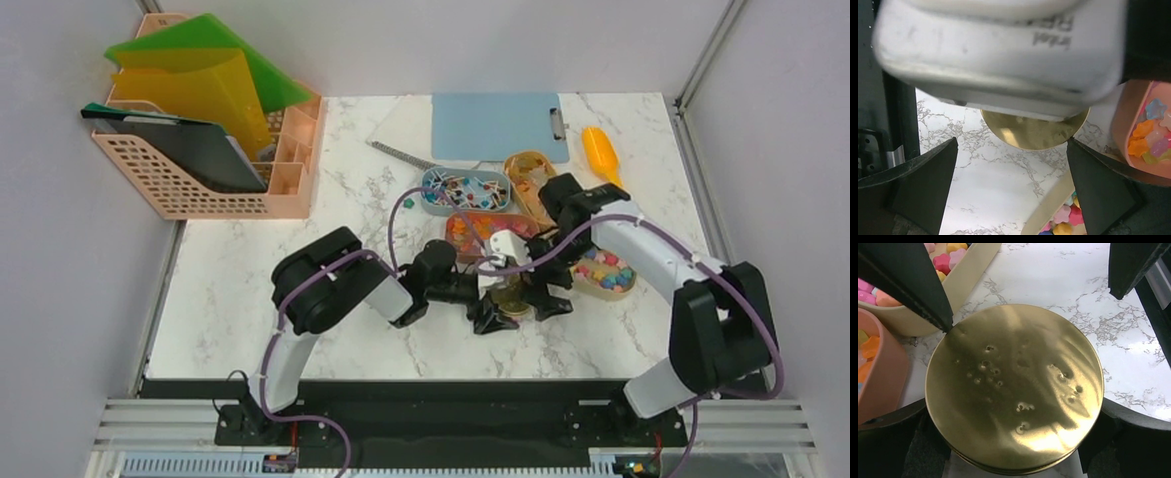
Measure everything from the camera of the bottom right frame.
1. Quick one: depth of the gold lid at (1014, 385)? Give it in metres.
It's about 0.084 m away.
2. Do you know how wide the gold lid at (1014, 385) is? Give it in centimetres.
I'd estimate 7.9 cm.
